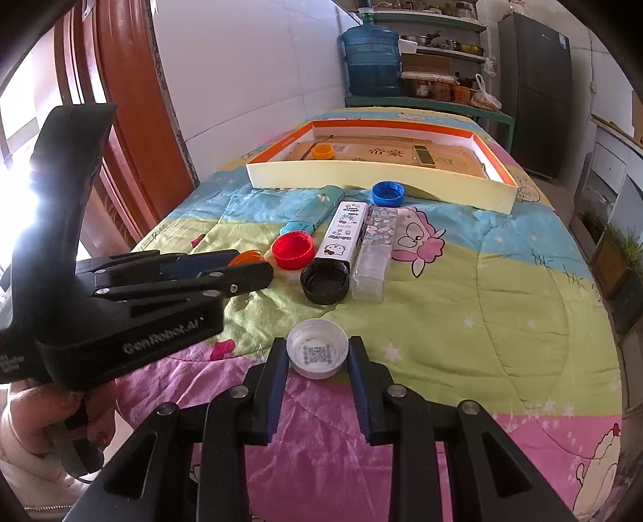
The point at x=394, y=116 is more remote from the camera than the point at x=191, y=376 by 16 in.
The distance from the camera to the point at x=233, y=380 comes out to 5 in.
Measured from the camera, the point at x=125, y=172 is 9 in away.
